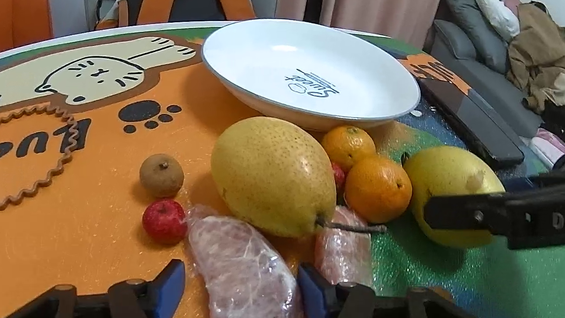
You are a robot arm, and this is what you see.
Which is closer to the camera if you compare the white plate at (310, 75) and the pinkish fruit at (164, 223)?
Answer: The nearer one is the pinkish fruit.
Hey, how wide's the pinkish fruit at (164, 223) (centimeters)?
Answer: The pinkish fruit at (164, 223): about 2.4 centimeters.
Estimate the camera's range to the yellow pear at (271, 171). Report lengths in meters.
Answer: Somewhere near 0.153 meters.
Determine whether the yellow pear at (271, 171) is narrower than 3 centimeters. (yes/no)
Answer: no
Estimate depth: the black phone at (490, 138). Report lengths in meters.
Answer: Roughly 0.277 meters.
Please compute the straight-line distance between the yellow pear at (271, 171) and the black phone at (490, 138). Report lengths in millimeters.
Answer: Looks like 290 millimeters.
